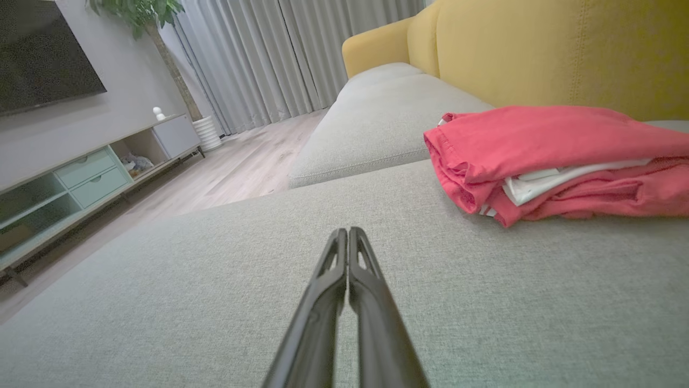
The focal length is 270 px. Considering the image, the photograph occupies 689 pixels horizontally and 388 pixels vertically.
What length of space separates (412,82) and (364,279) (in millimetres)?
1246

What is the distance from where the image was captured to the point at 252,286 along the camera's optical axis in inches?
9.89

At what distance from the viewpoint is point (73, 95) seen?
1.94 meters

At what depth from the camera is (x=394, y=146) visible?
58.4 centimetres

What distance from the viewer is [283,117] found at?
145.07 inches

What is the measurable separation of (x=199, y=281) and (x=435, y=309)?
0.790 feet

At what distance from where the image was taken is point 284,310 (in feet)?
0.71

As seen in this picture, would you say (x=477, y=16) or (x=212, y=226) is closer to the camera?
(x=212, y=226)

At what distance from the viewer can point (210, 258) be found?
315 mm

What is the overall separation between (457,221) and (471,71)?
33.54 inches

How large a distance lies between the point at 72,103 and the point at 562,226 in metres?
3.09

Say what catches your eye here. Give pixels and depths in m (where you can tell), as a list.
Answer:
- low cabinet (81,178): 1.724 m
- dark television (43,54)
- yellow backrest (538,54): 0.492 m

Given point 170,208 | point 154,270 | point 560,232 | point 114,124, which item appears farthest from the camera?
point 114,124

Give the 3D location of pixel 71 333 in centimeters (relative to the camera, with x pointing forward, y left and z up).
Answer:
(27.7, 30.0, -12.9)

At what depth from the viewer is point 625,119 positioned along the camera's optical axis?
0.26 m

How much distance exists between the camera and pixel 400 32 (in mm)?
2303

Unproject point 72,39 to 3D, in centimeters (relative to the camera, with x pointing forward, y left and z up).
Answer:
(196.5, 216.4, 140.5)

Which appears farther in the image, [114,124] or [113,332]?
[114,124]
